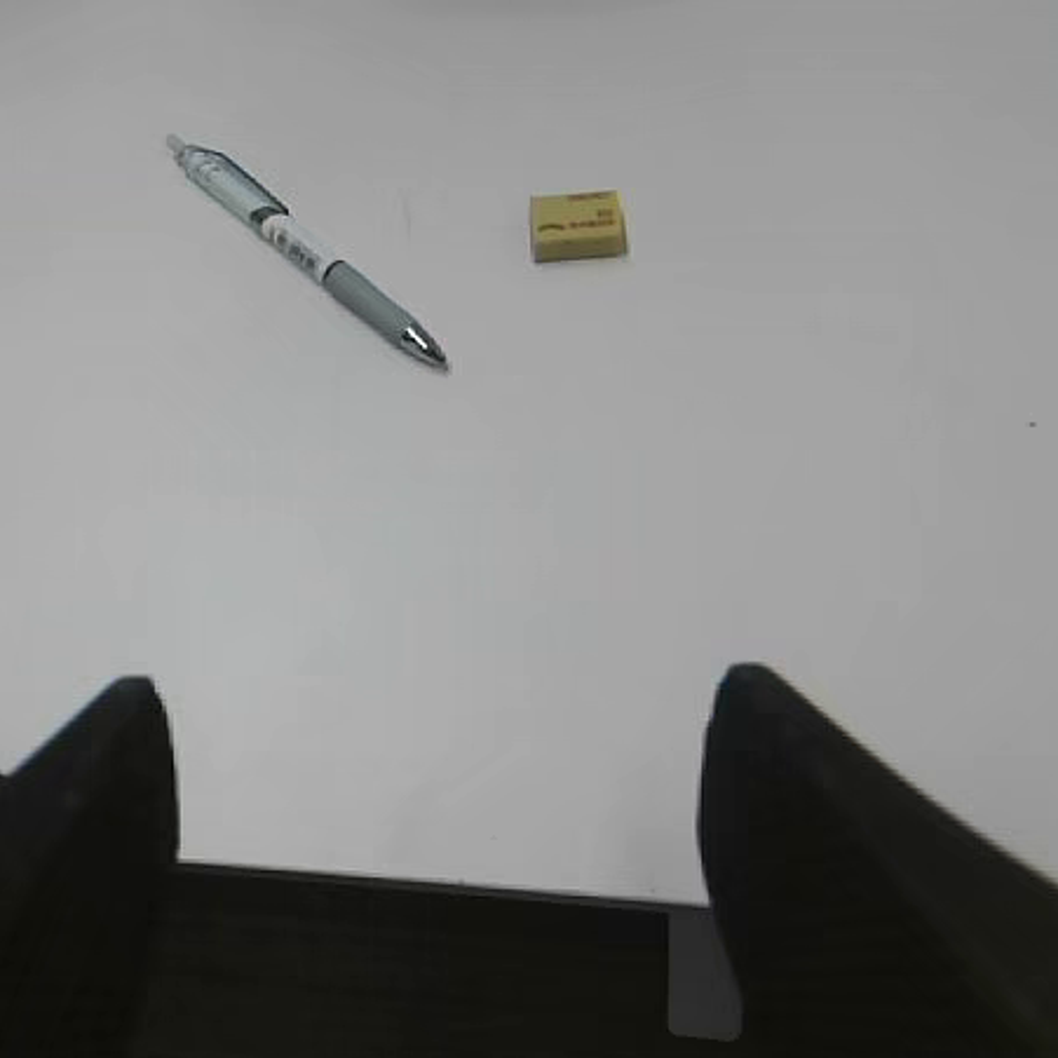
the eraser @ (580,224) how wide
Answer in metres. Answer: 0.022 metres
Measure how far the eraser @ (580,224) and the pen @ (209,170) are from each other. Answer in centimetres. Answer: 13.9 centimetres
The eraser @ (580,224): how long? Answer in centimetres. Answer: 3.3 centimetres
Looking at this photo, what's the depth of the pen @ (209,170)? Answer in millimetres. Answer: 429 millimetres
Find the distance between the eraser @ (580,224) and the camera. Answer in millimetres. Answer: 405 millimetres
